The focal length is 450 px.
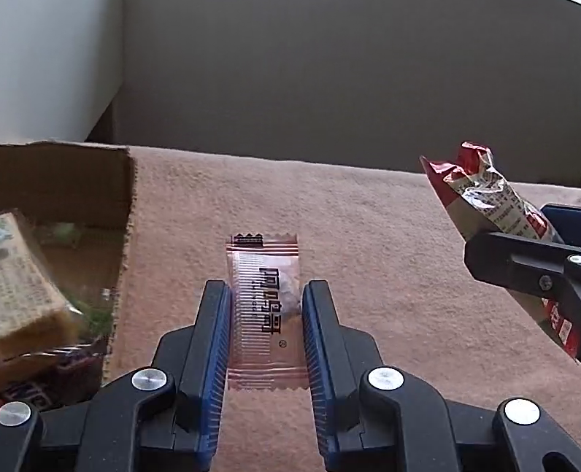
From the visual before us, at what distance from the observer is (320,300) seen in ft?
0.371

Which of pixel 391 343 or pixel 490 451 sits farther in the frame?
pixel 391 343

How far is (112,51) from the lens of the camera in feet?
2.230

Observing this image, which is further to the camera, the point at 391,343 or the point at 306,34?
the point at 306,34

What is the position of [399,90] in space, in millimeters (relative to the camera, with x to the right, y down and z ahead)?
(215, -279, 823)

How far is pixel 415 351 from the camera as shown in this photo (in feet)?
0.878

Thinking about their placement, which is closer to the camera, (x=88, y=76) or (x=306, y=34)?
(x=88, y=76)

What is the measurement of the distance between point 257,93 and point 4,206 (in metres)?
0.606

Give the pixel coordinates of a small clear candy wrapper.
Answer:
[265, 306]

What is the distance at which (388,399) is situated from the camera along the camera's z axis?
0.078 metres

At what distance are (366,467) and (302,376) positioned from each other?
0.047 m

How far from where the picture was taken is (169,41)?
0.734m

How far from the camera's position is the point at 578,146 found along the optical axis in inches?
36.81

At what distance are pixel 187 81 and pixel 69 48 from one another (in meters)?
0.307

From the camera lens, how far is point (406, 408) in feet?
0.246

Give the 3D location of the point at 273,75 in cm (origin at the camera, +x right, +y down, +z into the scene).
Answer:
(-3.0, -29.5, 78.9)

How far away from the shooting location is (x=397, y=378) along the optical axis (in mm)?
83

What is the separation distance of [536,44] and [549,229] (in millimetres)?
810
